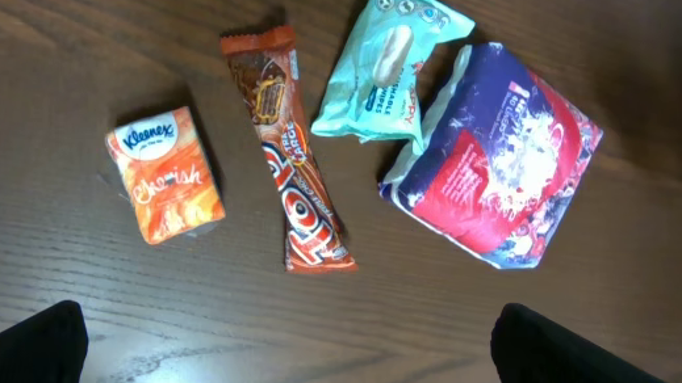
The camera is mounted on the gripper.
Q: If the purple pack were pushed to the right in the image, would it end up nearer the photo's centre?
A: No.
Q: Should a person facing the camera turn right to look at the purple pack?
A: No.
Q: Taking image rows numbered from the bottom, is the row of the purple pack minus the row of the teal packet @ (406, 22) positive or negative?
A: Negative.
